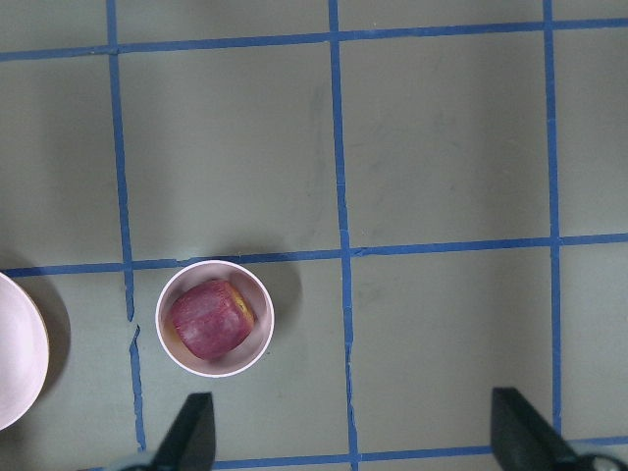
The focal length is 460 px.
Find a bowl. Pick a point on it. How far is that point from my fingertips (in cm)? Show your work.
Where the fingertips would meet: pixel (349, 401), depth ~ 16.0 cm
Bowl: pixel (245, 355), depth ~ 48.2 cm
Ahead = object depth - fingertip depth = 48.2 - 16.0 = 32.2 cm
Right of the fingertips ~ -8.6 cm
Down from the fingertips ~ 6.8 cm
Straight-line distance = sqrt(ahead**2 + right**2 + down**2) = sqrt(32.2**2 + (-8.6)**2 + 6.8**2) = 34.0 cm
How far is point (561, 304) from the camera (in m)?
0.515
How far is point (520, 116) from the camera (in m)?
0.503
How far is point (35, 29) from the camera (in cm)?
49.2
